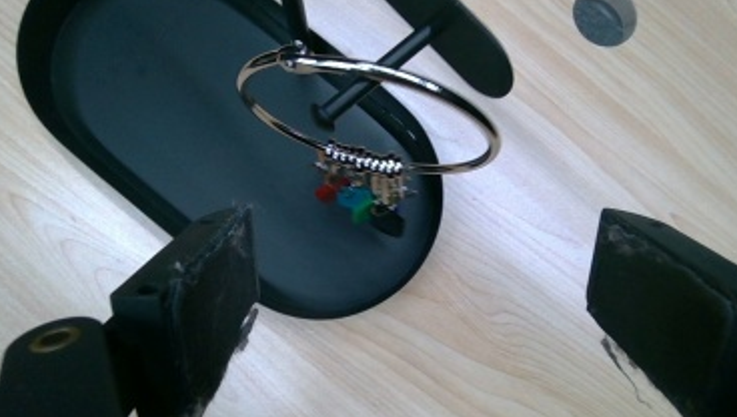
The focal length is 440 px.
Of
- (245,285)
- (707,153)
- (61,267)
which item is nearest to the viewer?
(245,285)

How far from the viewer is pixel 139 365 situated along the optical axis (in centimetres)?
6.6

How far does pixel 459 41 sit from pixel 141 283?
0.302 ft

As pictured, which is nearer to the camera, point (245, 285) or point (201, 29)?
point (245, 285)

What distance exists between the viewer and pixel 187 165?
299 millimetres

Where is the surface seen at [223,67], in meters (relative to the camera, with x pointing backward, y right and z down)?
(-0.307, -0.101, -0.098)

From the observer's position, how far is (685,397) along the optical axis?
6.8 centimetres

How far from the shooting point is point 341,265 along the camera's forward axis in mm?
295

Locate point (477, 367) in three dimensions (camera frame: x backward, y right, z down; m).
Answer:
(-0.290, 0.074, 0.108)

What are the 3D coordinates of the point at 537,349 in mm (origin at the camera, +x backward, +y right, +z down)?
(-292, 116, 97)

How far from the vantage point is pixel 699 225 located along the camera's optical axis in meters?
0.306

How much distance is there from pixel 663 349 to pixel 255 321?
25.5 cm

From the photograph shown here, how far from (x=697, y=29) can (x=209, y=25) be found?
363mm

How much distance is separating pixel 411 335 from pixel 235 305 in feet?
0.730

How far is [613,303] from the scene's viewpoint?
0.085 meters

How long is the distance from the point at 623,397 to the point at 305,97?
0.304 meters

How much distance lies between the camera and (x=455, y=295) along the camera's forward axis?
0.295 metres

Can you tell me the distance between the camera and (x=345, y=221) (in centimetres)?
29.8

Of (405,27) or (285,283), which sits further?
(405,27)

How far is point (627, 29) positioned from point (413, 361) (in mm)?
292

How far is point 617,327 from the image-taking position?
0.276 feet

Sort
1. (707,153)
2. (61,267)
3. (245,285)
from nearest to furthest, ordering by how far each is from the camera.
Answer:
(245,285), (61,267), (707,153)

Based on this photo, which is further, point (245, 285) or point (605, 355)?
point (605, 355)
